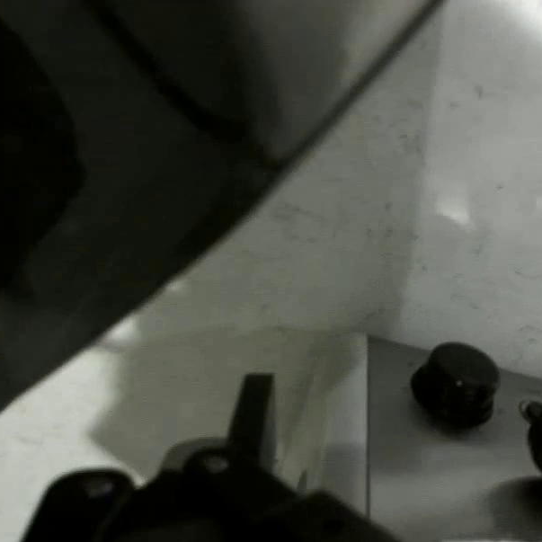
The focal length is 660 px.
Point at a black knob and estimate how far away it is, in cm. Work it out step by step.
Location: (454, 383)
Edges: (428, 360), (491, 412)
Apparent size = √((491 - 428)² + (412 - 360)²) = 82 px
Physical size ≈ 2.7 cm
Depth = focal length × physical size / apparent size = 660 × 2.7 / 82 = 21.7 cm
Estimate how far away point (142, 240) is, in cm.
7.5
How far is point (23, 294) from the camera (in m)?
0.083
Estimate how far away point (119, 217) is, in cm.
7.4
